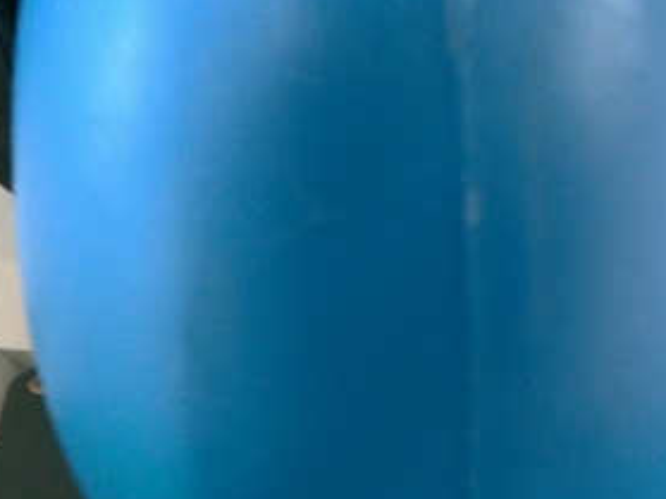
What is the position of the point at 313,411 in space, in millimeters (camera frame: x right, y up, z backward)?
(-2, -15, -49)

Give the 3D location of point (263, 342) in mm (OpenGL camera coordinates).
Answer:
(-6, -9, -48)

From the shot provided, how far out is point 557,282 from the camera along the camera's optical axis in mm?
49

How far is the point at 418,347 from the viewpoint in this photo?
1.92 inches

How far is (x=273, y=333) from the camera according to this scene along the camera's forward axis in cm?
4.7

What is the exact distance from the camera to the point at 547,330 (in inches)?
1.95

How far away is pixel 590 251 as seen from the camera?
0.049 m

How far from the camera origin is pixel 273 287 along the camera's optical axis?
4.7 cm

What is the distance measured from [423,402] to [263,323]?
17 millimetres

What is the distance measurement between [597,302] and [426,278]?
0.016 meters

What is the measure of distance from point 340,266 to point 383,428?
0.63 inches

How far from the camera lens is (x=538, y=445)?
0.168 feet

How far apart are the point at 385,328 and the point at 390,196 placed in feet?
0.039

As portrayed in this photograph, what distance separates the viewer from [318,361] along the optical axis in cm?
4.8

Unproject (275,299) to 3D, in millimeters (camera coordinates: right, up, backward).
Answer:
(-5, -5, -47)

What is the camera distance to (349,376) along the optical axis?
4.8 centimetres
